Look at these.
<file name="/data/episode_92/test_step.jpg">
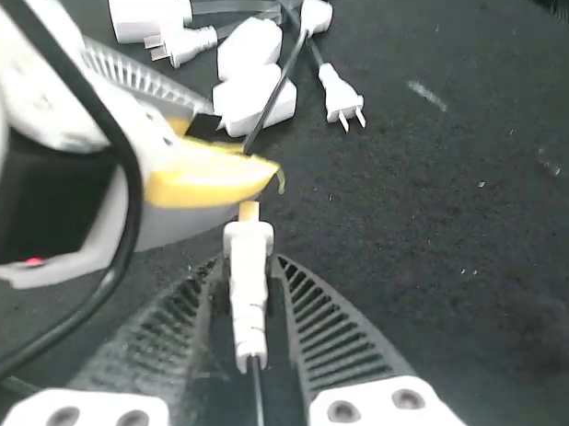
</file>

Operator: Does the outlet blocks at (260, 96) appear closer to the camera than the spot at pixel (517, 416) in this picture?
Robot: No
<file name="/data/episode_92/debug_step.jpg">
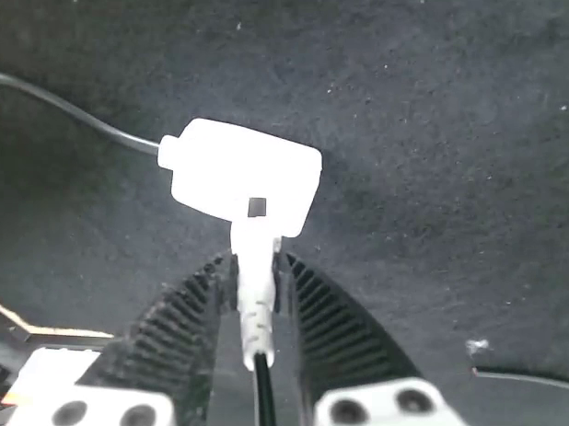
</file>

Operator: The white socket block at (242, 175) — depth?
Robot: Around 13.8 centimeters
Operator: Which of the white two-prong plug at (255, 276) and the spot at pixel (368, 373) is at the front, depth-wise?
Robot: The spot at pixel (368, 373)
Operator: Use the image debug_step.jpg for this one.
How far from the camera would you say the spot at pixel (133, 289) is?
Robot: Around 20.7 centimeters
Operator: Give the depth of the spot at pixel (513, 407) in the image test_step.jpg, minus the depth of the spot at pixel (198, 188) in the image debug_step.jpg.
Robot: 5.6 centimeters
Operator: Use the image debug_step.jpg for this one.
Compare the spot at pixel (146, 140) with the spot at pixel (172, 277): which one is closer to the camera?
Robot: The spot at pixel (146, 140)
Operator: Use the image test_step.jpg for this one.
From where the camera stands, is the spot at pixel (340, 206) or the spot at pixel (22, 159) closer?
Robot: The spot at pixel (22, 159)
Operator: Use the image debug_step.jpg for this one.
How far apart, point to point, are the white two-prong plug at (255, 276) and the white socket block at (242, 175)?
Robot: Around 3.4 centimeters
